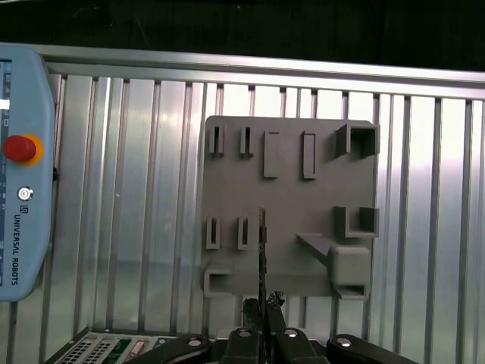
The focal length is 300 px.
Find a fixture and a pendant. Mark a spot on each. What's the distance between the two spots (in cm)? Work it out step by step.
Fixture: at (318, 205), depth ≈ 36.5 cm
Pendant: at (23, 174), depth ≈ 33.5 cm
Offset in the image plane ≈ 34.1 cm
Depth offset = 36.5 - 33.5 = 3.0 cm
Straight-line distance = √(offset in the image plane² + depth offset²) = √(34.1² + 3.0²) = 34.2 cm
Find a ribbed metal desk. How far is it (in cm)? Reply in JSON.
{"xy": [136, 190], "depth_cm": 36.9}
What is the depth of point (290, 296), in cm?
36.8
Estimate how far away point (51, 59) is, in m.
0.38
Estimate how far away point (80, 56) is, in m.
0.37
